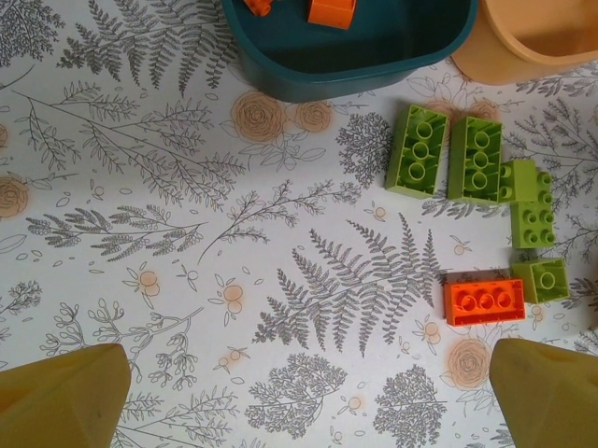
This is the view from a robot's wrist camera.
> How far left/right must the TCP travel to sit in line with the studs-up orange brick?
Something like 14 cm right.
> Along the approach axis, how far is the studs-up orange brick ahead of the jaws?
Around 16 cm forward.
